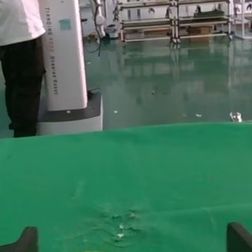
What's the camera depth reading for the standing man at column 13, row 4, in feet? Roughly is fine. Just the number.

6

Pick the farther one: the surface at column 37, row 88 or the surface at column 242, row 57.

surface at column 242, row 57

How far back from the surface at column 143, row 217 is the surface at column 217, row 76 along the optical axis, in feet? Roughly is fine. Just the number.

11

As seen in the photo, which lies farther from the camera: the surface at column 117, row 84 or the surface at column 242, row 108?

surface at column 117, row 84

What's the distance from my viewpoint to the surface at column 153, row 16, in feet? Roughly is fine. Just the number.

20

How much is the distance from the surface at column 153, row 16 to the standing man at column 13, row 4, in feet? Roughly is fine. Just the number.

15

